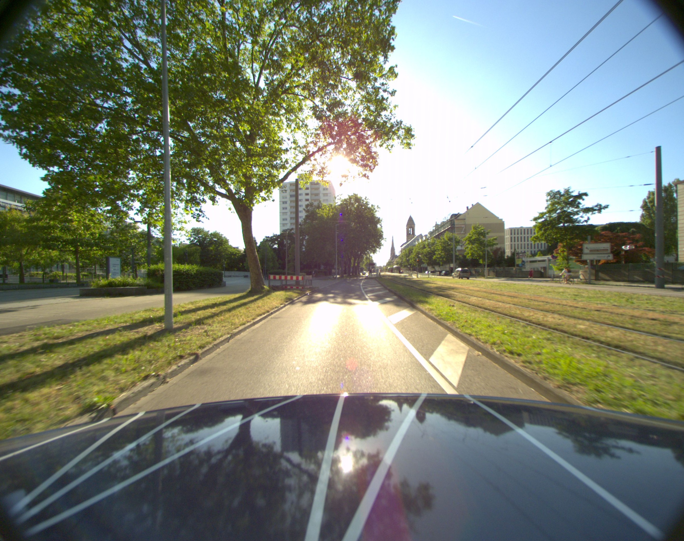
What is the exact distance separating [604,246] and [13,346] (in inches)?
1441

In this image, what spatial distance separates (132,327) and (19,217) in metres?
25.4

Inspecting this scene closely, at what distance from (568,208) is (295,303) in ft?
97.6

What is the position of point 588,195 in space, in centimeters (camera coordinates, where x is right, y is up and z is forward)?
(2507, 787, 2456)

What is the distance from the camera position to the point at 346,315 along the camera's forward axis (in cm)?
866

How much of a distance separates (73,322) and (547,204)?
121 ft

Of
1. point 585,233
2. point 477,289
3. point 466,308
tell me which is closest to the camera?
point 466,308

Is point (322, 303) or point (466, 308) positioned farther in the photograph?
point (322, 303)

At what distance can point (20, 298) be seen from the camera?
39.1 ft

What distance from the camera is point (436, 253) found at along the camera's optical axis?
77.3 m

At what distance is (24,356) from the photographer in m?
4.18

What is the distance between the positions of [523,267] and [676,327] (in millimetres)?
43162

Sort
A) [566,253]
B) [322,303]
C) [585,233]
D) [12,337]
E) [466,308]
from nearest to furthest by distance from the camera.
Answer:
[12,337] → [466,308] → [322,303] → [585,233] → [566,253]

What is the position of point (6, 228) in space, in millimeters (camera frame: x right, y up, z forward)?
(-24764, 3281, 17671)

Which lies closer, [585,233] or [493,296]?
[493,296]

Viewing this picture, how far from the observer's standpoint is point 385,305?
1085 cm

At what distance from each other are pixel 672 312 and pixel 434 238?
75.4 m

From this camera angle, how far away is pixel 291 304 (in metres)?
11.5

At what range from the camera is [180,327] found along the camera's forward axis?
624cm

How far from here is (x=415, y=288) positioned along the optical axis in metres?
18.7

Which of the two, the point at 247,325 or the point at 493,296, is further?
the point at 493,296

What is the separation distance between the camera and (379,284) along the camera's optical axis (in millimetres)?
23727

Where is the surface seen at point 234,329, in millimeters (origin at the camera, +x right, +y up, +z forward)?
(-2900, -1515, 6432)
